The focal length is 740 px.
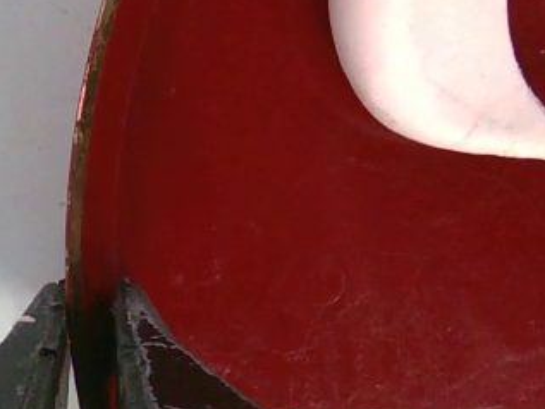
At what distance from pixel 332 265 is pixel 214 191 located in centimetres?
3.0

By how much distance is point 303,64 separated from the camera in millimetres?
149

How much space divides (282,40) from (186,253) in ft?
0.150

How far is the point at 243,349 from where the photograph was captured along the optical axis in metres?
0.156

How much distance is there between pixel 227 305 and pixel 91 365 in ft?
0.101

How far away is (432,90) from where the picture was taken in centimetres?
14.6

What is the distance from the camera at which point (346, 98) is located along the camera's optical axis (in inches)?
6.04

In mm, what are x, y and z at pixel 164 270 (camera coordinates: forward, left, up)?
(148, 22, -13)

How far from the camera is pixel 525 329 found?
175 millimetres

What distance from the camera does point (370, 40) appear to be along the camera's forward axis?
14.0 centimetres

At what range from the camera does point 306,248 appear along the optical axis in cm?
15.7

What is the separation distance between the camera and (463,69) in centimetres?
14.8

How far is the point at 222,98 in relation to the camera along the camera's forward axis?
14.6 cm

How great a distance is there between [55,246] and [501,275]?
0.094 m

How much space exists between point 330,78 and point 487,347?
2.70 inches

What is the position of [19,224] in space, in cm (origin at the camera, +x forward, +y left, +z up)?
(14.4, 5.1, -0.4)

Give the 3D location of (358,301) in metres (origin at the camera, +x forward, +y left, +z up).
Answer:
(0.162, -0.017, -0.020)

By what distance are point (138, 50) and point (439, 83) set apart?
0.056 meters
